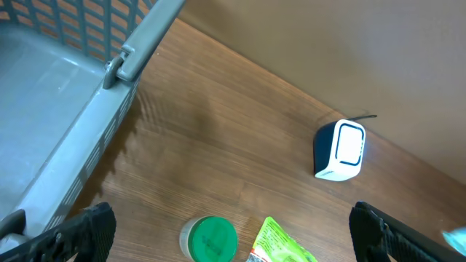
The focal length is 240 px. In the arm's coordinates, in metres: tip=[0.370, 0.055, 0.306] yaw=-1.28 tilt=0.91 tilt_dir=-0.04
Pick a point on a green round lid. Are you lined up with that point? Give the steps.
Green round lid: pixel (212, 240)
Spot straight below the gripper: (152, 223)
Offset right in the picture ≈ 0.074 m
Offset up in the picture ≈ -0.021 m
Picture right, in the arm's axes = (cos(yaw), sin(yaw)) = (cos(-1.28), sin(-1.28)) = (0.287, -0.958)
Picture up, in the arm's axes = (-sin(yaw), cos(yaw)) = (0.958, 0.287)
Move = offset right × picture right + offset up × picture up = 0.074 × (0.287, -0.958) + (-0.021) × (0.958, 0.287) = (0.001, -0.077) m
Goal = tip + move = (0.370, 0.055) + (0.001, -0.077) = (0.371, -0.022) m
Distance to move = √(0.001² + (-0.077)²) = 0.077 m
Lined up (within 0.02 m)? 0.077 ≥ 0.02, so no
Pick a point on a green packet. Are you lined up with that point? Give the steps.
Green packet: pixel (275, 247)
Spot straight below the gripper: (152, 223)
Offset right in the picture ≈ 0.211 m
Offset up in the picture ≈ -0.037 m
Picture right, in the arm's axes = (cos(yaw), sin(yaw)) = (cos(-1.28), sin(-1.28)) = (0.287, -0.958)
Picture up, in the arm's axes = (-sin(yaw), cos(yaw)) = (0.958, 0.287)
Move = offset right × picture right + offset up × picture up = 0.211 × (0.287, -0.958) + (-0.037) × (0.958, 0.287) = (0.025, -0.213) m
Goal = tip + move = (0.370, 0.055) + (0.025, -0.213) = (0.395, -0.158) m
Distance to move = √(0.025² + (-0.213)²) = 0.214 m
Lined up (within 0.02 m)? 0.214 ≥ 0.02, so no
